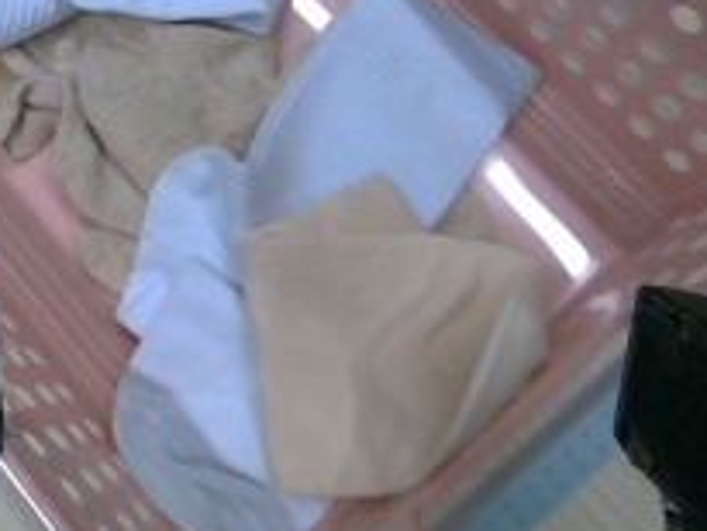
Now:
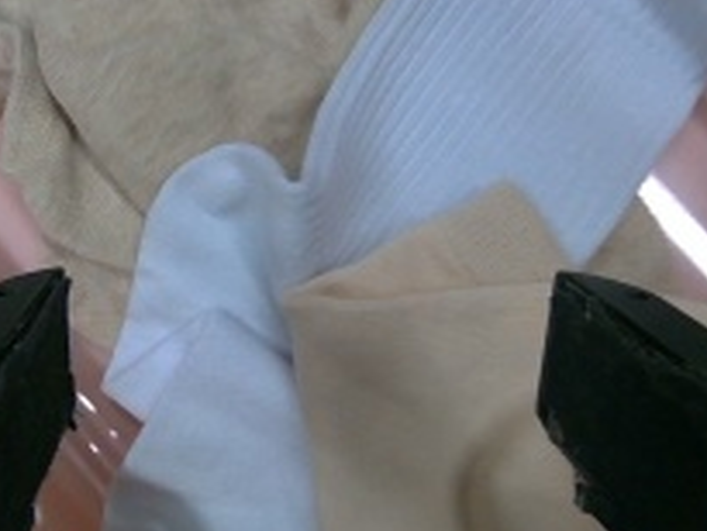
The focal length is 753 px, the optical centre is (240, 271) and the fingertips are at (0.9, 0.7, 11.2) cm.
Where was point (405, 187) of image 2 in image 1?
[314, 176]
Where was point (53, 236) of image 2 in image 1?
[86, 213]
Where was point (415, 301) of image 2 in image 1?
[320, 243]
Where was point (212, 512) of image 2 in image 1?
[190, 400]
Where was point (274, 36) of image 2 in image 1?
[232, 85]
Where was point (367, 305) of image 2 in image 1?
[290, 243]
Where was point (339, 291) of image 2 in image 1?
[272, 235]
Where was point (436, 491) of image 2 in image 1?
[337, 370]
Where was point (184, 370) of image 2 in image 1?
[171, 300]
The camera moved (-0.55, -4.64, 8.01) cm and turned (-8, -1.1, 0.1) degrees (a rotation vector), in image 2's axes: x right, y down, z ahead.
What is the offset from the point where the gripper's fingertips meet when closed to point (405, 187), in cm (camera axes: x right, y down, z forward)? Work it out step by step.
Same point in image 1: (314, 176)
Lens distortion: small
Corrected for the turn = (314, 176) rotated by (8, 1.1, -0.1) degrees = (331, 66)
Disparity in y = 66 - 187 = -121 px
Pixels from centre = 66 - 271 = -205 px
Depth = (focal length * move down - pixels from centre * move ahead) / disparity = (753 * (-4.64) - (-205) * 8.01) / (-121) = (-3493.92 - (-1642.05)) / (-121) = -1851.87 / (-121) = 15.3 cm
Right of the camera = (x - centre x) * depth / focal length = (405 - 240) * 15.3 / 753 = 3.4 cm
Down from the camera = (y - centre y) * depth / focal length = (187 - 271) * 15.3 / 753 = -1.7 cm
Offset = (right, down, depth) - fingertips = (3.4, -1.7, 15.3) - (0.9, 0.7, 11.2) = (2.5, -2.4, 4.1) cm
Between the fingers? no
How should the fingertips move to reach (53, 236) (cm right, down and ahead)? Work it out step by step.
Same point in image 1: (86, 213)
Lens distortion: small
Corrected for the turn = (86, 213) rotated by (8, 1.1, -0.1) degrees = (98, 106)
Disparity in y = 106 - 236 = -130 px
Pixels from centre = 106 - 271 = -165 px
Depth = (focal length * move down - pixels from centre * move ahead) / disparity = (753 * (-4.64) - (-165) * 8.01) / (-130) = (-3493.92 - (-1321.65)) / (-130) = -2172.27 / (-130) = 16.7 cm
Right of the camera = (x - centre x) * depth / focal length = (53 - 240) * 16.7 / 753 = -4.1 cm
Down from the camera = (y - centre y) * depth / focal length = (236 - 271) * 16.7 / 753 = -0.8 cm
Offset = (right, down, depth) - fingertips = (-4.1, -0.8, 16.7) - (0.9, 0.7, 11.2) = (-5.0, -1.5, 5.5) cm
Between the fingers? no
